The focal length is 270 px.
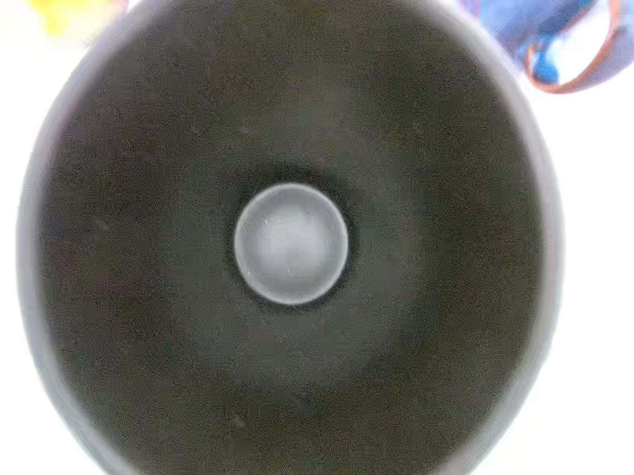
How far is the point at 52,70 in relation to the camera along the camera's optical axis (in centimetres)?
14.0

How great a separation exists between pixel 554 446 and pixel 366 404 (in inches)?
6.05

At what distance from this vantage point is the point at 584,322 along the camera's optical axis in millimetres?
160

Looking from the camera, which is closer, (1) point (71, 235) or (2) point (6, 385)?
(1) point (71, 235)

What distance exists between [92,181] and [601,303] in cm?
22.9

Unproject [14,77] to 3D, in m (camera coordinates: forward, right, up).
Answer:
(0.138, -0.185, 0.091)

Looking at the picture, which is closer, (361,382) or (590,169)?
(361,382)

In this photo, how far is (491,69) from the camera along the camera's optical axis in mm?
44

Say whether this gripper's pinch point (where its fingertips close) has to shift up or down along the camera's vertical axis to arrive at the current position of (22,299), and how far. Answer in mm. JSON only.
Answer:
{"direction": "up", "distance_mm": 37}

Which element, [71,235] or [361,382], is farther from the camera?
[361,382]

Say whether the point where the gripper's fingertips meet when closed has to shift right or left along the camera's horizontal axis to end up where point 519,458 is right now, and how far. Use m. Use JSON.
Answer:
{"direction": "right", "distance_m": 0.113}

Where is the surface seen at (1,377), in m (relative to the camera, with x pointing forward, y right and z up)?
(0.131, -0.173, -0.072)

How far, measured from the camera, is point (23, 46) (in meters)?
0.138

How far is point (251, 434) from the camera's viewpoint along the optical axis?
5.8 cm

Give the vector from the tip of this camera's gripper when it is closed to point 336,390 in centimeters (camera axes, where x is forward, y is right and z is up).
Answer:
(-2.4, 1.6, 0.8)

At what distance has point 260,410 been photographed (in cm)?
6.5

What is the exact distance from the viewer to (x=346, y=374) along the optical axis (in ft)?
0.249

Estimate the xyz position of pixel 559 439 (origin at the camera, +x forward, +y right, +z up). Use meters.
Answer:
(0.156, 0.122, -0.096)

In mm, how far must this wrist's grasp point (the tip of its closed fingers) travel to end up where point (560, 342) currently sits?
152

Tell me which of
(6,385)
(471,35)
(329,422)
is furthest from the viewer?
(6,385)

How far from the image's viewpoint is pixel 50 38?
13.7 cm

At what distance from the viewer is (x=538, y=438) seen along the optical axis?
155 millimetres

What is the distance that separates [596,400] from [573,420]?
1.5 centimetres

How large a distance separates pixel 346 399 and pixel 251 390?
0.026 metres

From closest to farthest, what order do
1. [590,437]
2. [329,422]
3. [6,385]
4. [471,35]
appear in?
[471,35]
[329,422]
[6,385]
[590,437]

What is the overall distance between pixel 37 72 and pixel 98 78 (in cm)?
17.8
